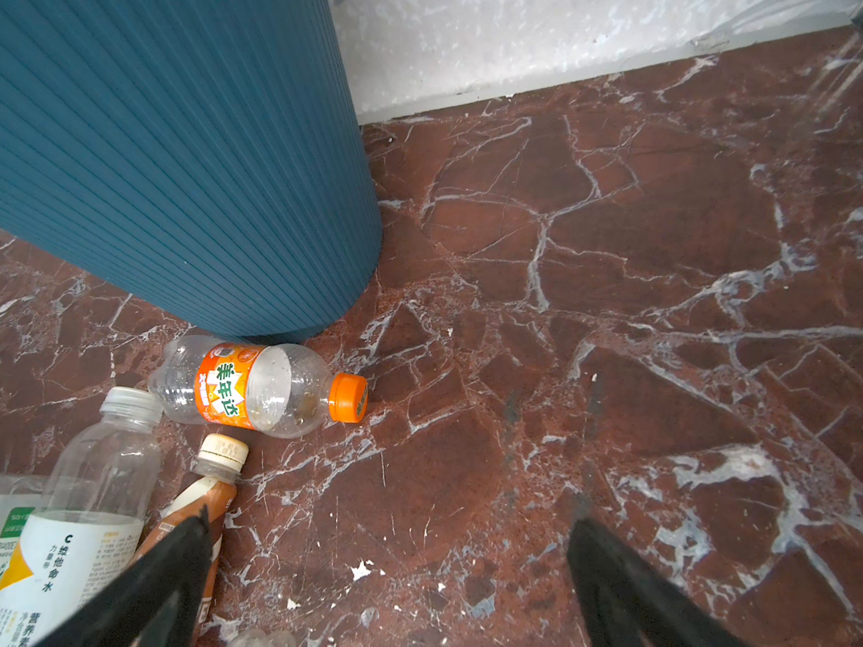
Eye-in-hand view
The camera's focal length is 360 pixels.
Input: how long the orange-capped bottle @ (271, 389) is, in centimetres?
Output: approximately 15.8 centimetres
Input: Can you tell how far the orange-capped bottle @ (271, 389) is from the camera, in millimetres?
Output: approximately 238 millimetres
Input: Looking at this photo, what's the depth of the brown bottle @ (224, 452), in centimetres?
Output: approximately 25.8 centimetres
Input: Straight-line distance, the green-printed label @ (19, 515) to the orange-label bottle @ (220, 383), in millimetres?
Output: approximately 161 millimetres
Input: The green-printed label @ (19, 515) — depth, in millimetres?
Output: approximately 245 millimetres
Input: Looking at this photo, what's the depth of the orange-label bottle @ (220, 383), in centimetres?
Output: approximately 24.5 centimetres
